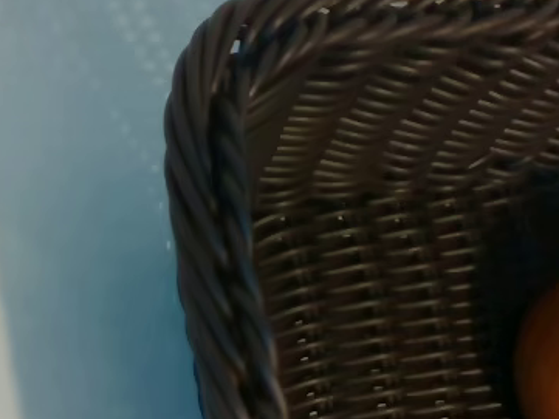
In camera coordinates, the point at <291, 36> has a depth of 9.7 cm.
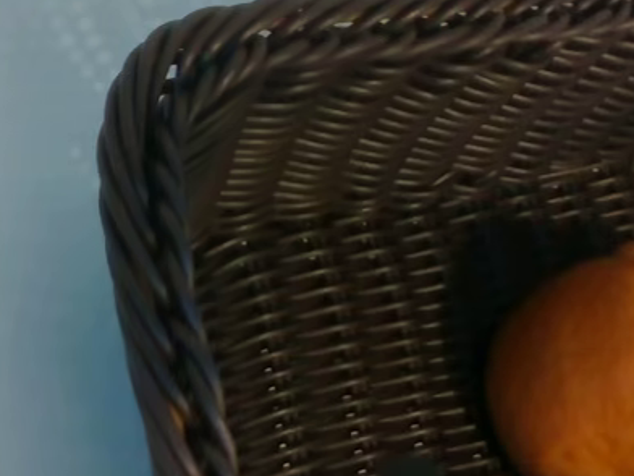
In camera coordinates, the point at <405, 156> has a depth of 12.7 cm.
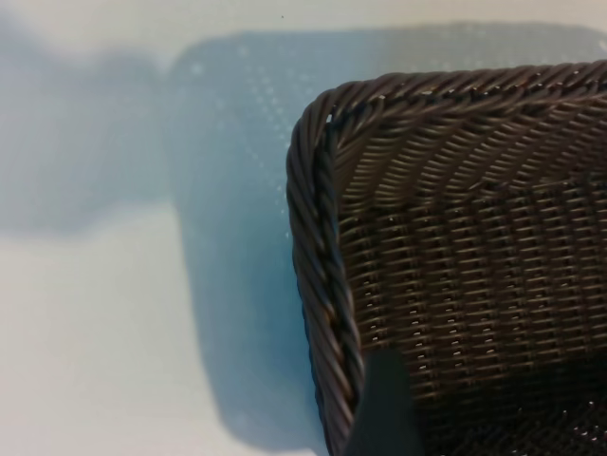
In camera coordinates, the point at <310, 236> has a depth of 9.5 cm.
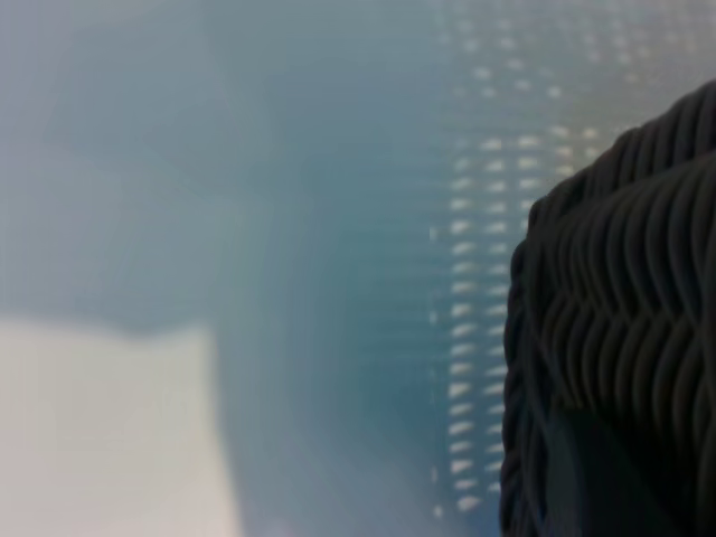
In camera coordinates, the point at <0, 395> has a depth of 2.8 cm.
